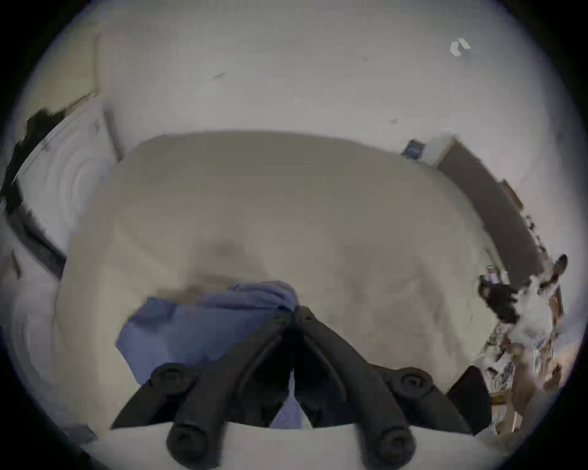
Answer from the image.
1. How far back from the lens is the spot at pixel (408, 176), in centimetres?
76.3 centimeters
2. Give the depth of the spot at pixel (320, 224) relative to the camera. (in centimetres)
43.4 centimeters
3. The spot at pixel (404, 214): less than 70 centimeters from camera?
Yes
4. Looking at this photo, what's the depth of the spot at pixel (149, 158), in centimetres?
49.4 centimeters
